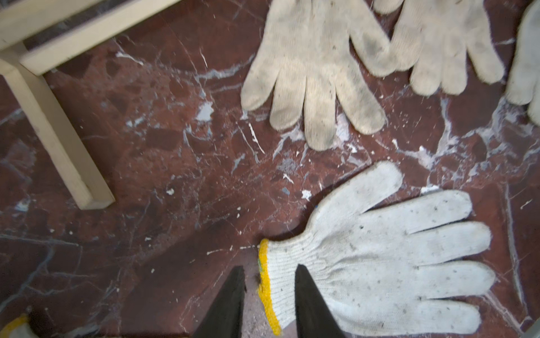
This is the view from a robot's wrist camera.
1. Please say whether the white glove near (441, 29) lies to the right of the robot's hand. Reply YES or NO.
YES
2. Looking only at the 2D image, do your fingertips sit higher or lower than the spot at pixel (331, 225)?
In the 2D image, the fingertips appear lower than the spot at pixel (331, 225).
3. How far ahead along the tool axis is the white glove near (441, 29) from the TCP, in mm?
195 millimetres in the pointing direction.
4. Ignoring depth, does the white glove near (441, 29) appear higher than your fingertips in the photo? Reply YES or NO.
YES.
